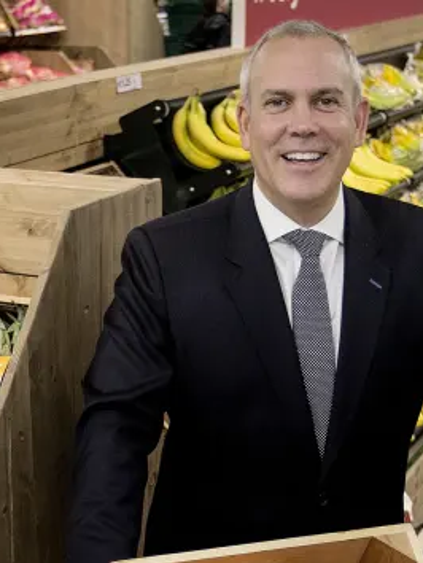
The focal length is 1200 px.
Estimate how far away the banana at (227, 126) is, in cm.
446.1
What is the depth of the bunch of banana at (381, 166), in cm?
523.8
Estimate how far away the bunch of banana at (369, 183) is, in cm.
498.8
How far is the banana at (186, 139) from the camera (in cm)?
424.6
